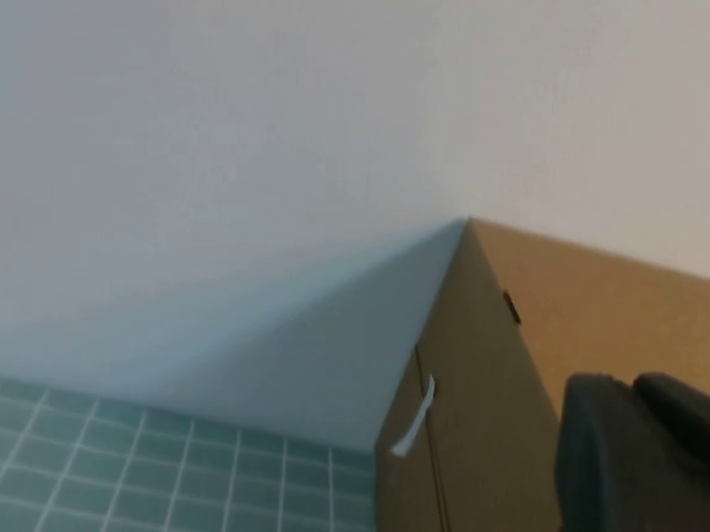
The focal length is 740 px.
> Pick the nearer of pixel (673, 77) and pixel (233, 303).
pixel (673, 77)
> How far is pixel (512, 432) from me, looking through this camera? Roughly is fine.
415 mm
> From this vantage point, how far off is pixel (147, 508)? Roughly is fine.
628 mm
> How far apart, point to point, are pixel (597, 111) and pixel (673, 77)? Roughly is fine.
55 mm
> Along the viewing direction, how far away is pixel (382, 10)? Roughly is fine.
511 mm
> Say the depth of pixel (34, 384). Roughly is fine.
718 mm
